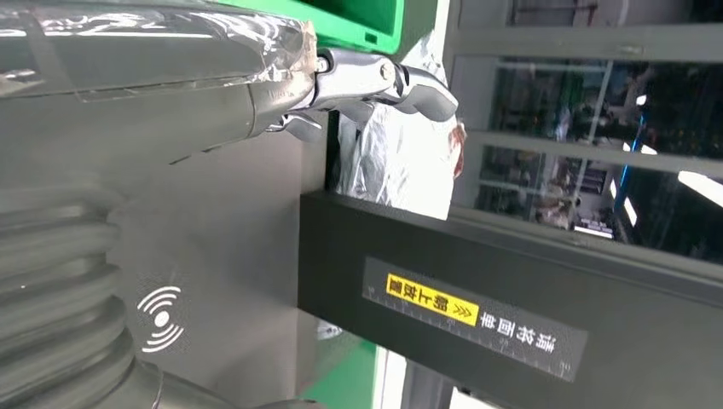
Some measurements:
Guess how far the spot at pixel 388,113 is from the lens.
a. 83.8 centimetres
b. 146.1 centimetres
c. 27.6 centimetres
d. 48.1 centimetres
d. 48.1 centimetres
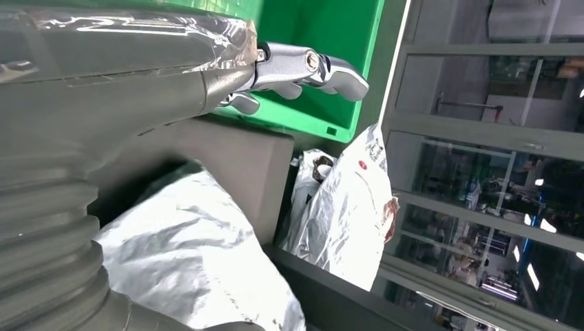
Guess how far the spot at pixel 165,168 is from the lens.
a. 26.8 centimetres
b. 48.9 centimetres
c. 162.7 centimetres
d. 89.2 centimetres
a. 26.8 centimetres
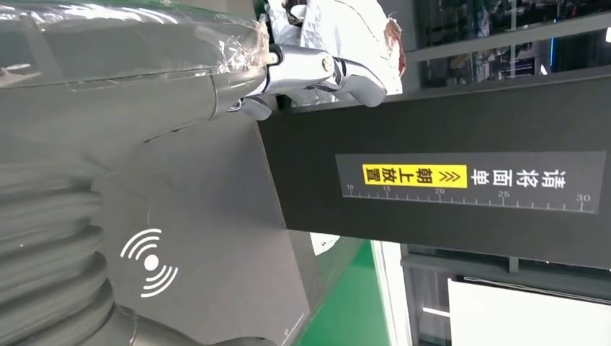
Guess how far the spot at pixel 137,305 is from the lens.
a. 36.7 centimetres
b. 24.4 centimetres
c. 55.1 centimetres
b. 24.4 centimetres
